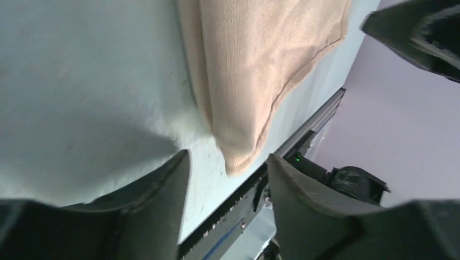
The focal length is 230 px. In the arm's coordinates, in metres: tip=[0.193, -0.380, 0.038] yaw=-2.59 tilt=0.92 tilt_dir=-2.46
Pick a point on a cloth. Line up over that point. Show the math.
Cloth: at (264, 29)
Going straight down, the gripper lands at: (197, 140)
Error right in the picture ~ 0.054 m
Error up in the picture ~ 0.062 m
Picture right, in the arm's axes = (cos(yaw), sin(yaw)) = (cos(-2.59), sin(-2.59)) = (-0.852, -0.524)
Picture up, in the arm's axes = (-sin(yaw), cos(yaw)) = (0.524, -0.852)
Move = error right * picture right + error up * picture up = 0.054 * (-0.852, -0.524) + 0.062 * (0.524, -0.852) = (-0.014, -0.081) m
Goal = tip + move = (0.193, -0.380) + (-0.014, -0.081) = (0.179, -0.461) m
Length of the move = sqrt((-0.014)**2 + (-0.081)**2) = 0.082 m
Lined up before moving (within 0.02 m)? 0.082 >= 0.02, so no
